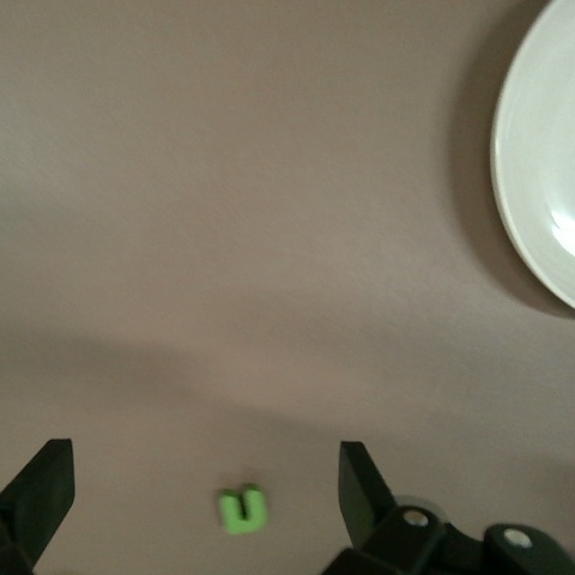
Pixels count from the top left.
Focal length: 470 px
Input: Find the true width of the small green letter located at x=243, y=507. Roughly is fine. Use a full sentence.
Output: The width across the small green letter located at x=243, y=507 works out to 1 inch.
Input: How far off is the cream-beige plate located at x=567, y=156 from whoever took this picture? Roughly is fine. Use a full sentence.
Output: The cream-beige plate located at x=567, y=156 is at a depth of 10 inches.
